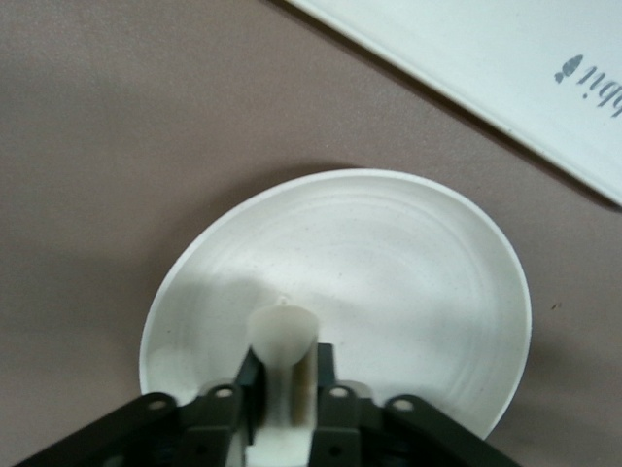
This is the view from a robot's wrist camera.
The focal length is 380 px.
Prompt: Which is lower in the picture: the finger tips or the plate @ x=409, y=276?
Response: The finger tips.

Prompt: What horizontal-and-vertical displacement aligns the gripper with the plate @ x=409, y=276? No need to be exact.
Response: Right 6 centimeters, up 4 centimeters.

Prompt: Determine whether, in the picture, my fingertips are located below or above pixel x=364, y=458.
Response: Above.

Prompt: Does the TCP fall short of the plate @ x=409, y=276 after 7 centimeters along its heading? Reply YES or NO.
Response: NO.

